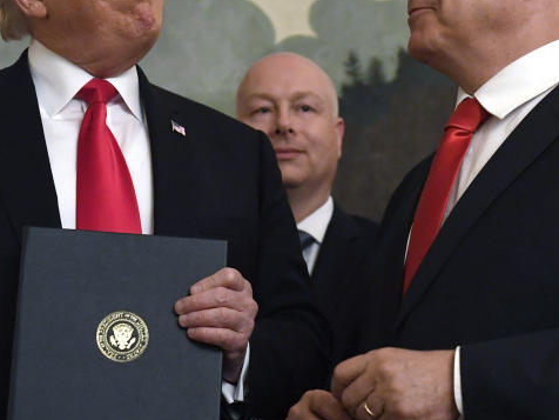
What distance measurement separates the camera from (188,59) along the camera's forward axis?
6374 mm

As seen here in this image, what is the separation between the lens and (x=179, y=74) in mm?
6363

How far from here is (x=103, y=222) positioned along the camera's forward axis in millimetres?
2606

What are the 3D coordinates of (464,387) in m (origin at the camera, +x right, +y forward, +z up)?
(0.29, 2.11, -0.28)

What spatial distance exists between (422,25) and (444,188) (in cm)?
35

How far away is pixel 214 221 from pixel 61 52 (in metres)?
0.50

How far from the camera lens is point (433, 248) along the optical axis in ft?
7.67

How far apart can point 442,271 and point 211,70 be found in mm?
4166

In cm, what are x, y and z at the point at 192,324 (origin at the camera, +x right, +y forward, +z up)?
(-15, 228, -20)

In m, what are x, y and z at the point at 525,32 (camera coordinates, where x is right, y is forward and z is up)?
(0.48, 2.59, 0.35)

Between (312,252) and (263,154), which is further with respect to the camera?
(312,252)

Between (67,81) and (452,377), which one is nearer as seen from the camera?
(452,377)

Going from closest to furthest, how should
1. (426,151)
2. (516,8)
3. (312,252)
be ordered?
(516,8), (312,252), (426,151)

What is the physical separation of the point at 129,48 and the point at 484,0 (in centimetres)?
77

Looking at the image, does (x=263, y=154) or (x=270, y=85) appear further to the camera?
(x=270, y=85)

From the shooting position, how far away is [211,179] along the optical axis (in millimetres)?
2831

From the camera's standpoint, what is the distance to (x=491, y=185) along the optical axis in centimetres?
234

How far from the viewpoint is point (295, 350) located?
2.71 meters

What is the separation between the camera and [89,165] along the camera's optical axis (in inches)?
105

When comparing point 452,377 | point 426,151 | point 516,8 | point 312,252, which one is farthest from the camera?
point 426,151

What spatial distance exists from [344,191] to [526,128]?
3.96 metres

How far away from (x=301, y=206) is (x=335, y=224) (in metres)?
0.16

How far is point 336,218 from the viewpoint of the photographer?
482 centimetres
